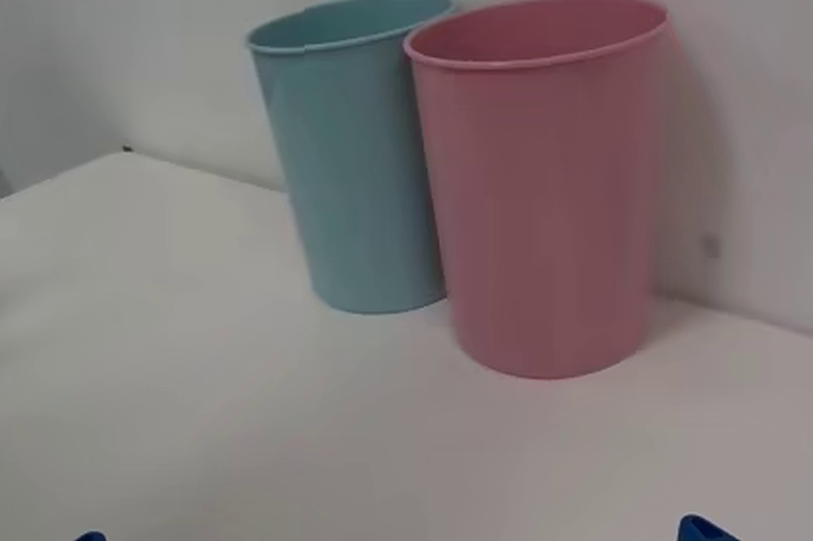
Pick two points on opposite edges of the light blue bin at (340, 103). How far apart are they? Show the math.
Physical size ≈ 26.2 cm
Edge pixels: (349, 0), (349, 310)
Size in pixels = 310 - 0 = 310 px
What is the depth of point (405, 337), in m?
0.594
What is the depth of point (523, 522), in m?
0.423
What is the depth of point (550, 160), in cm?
43.7
